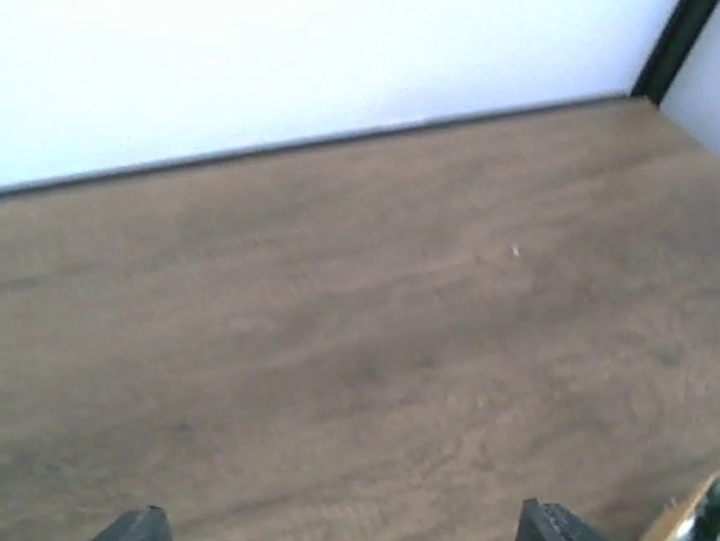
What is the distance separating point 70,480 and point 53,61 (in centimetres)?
30.3

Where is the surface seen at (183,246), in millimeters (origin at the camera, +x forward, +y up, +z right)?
(498, 18, -133)

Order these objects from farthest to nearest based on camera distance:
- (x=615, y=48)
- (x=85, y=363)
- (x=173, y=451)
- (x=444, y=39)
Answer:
(x=615, y=48) → (x=444, y=39) → (x=85, y=363) → (x=173, y=451)

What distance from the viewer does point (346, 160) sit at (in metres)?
0.604

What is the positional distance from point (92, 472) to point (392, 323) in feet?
0.726

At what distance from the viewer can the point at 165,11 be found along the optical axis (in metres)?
0.497

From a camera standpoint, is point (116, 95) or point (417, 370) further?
point (116, 95)

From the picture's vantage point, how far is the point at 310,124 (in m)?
0.636

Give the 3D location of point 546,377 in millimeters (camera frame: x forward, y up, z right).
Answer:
(466, -75, 131)

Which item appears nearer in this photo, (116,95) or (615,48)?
(116,95)

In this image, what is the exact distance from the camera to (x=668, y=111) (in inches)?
32.13

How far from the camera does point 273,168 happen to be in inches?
22.84

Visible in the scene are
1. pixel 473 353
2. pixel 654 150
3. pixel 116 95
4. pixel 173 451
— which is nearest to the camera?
pixel 173 451

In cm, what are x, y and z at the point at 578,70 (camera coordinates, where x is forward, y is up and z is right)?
(75.4, 22.2, 24.3)

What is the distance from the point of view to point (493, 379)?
1.501ft

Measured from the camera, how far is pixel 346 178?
584 millimetres

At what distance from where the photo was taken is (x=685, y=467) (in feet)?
1.416

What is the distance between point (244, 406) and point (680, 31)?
25.70 inches

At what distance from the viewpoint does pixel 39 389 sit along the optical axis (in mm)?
395

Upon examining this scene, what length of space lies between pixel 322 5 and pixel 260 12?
55mm

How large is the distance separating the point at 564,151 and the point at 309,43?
0.906ft

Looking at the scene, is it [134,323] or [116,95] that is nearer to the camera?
[134,323]

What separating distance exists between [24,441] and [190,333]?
0.398 ft
